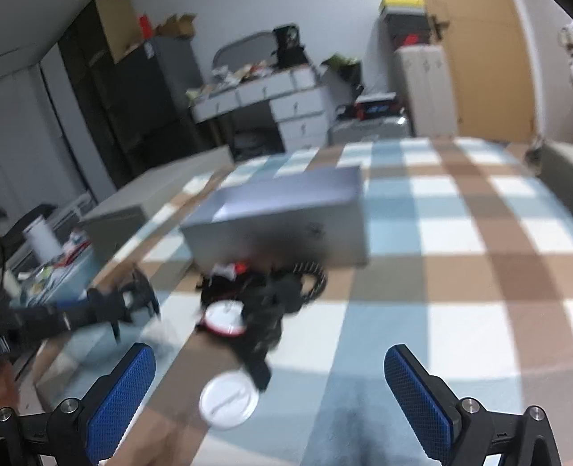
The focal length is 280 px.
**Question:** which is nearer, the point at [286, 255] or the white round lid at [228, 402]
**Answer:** The white round lid at [228, 402].

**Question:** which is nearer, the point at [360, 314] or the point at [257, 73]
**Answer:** The point at [360, 314].

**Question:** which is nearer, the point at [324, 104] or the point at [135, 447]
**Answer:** The point at [135, 447].

